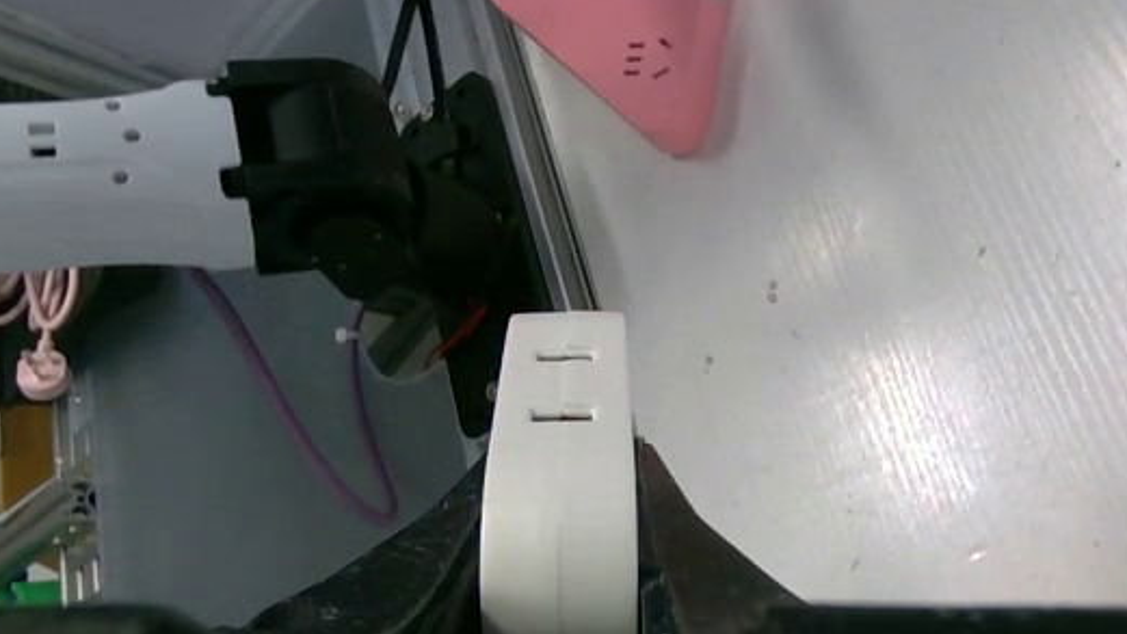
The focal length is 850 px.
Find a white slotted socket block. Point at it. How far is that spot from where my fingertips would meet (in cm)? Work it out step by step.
Where the fingertips would meet: at (574, 458), depth ≈ 14.9 cm
White slotted socket block: at (563, 619), depth ≈ 8.9 cm
Forward = object depth - fingertip depth = 8.9 - 14.9 = -6.0 cm
Right of the fingertips ≈ 0.1 cm
Down from the fingertips ≈ 1.0 cm
Straight-line distance = √(forward² + right² + down²) = √((-6.0)² + 0.1² + 1.0²) = 6.1 cm
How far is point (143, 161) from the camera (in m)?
0.315
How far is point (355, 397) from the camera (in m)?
0.516
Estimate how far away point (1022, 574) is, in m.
0.289
